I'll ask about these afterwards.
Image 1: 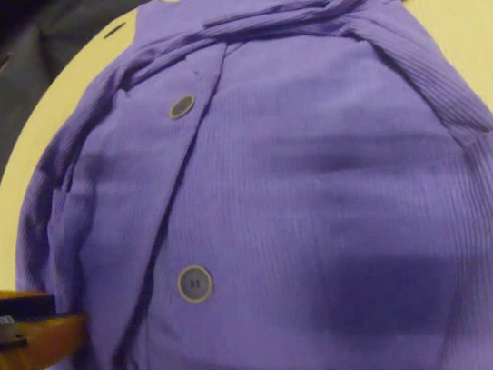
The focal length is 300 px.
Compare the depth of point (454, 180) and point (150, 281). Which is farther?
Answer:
point (150, 281)
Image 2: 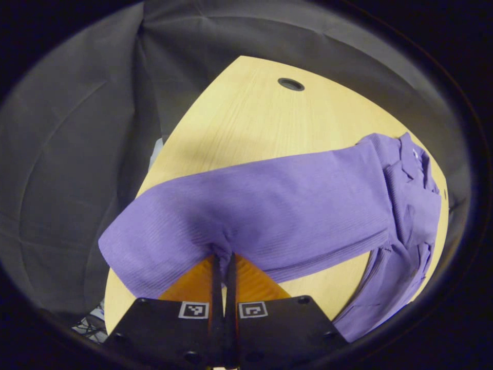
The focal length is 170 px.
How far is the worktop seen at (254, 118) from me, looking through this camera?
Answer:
20.0 cm
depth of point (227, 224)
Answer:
14.3 cm
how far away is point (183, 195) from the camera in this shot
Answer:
14.0 cm
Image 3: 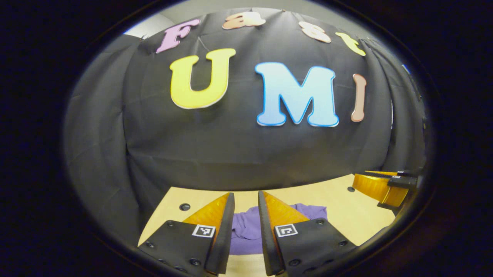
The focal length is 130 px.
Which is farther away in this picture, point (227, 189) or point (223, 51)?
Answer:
point (227, 189)
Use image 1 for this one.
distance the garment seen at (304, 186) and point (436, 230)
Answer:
6.7 cm
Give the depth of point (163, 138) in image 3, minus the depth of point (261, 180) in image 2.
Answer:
32.1 cm
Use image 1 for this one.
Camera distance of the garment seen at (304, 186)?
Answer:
14.0 cm
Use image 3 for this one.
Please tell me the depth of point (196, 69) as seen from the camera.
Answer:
38.9 cm
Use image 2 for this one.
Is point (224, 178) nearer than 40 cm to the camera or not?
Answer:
yes
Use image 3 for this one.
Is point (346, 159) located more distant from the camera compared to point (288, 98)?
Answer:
yes
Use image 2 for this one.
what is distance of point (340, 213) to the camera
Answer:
16.5 cm
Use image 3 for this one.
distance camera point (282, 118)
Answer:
44.4 cm
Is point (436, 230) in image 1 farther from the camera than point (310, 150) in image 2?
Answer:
no
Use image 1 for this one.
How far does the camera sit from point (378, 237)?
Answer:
11.5 cm
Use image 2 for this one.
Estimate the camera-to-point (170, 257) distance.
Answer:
11.7 cm
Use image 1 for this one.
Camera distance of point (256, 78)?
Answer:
18.6 cm
